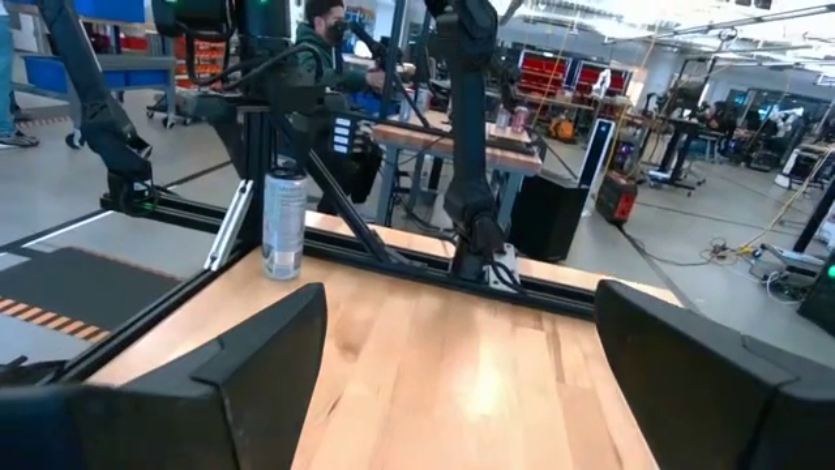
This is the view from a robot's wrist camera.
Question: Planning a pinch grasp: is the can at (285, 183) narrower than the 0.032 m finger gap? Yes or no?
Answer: no

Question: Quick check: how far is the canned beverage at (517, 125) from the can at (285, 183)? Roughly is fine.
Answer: approximately 1.9 m

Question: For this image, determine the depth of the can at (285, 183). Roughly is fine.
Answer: approximately 0.6 m

